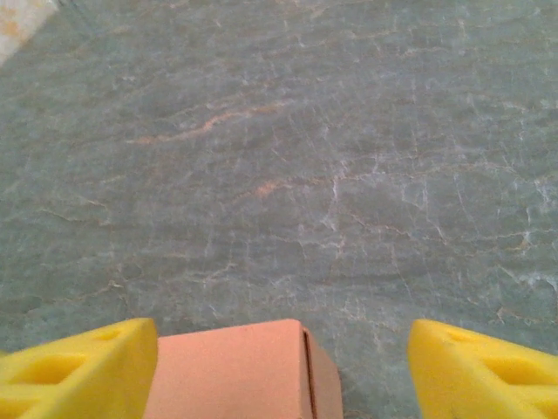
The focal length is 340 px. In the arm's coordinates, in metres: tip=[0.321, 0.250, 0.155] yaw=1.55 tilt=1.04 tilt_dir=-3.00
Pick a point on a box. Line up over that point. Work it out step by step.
Box: pixel (268, 370)
Spot straight below the gripper: (314, 359)
Gap right in the picture ~ -0.016 m
Gap up in the picture ~ -0.004 m
Picture right, in the arm's axes = (cos(yaw), sin(yaw)) = (cos(1.55), sin(1.55)) = (0.021, 1.000)
Picture up, in the arm's axes = (-sin(yaw), cos(yaw)) = (-1.000, 0.021)
Move = gap right * picture right + gap up * picture up = -0.016 * (0.021, 1.000) + (-0.004) * (-1.000, 0.021) = (0.004, -0.016) m
Target = tip + move = (0.321, 0.250) + (0.004, -0.016) = (0.325, 0.234) m
Length of the move = sqrt(0.004**2 + (-0.016)**2) = 0.016 m
Lined up to begin with (within 0.02 m)? 0.016 < 0.02, so yes
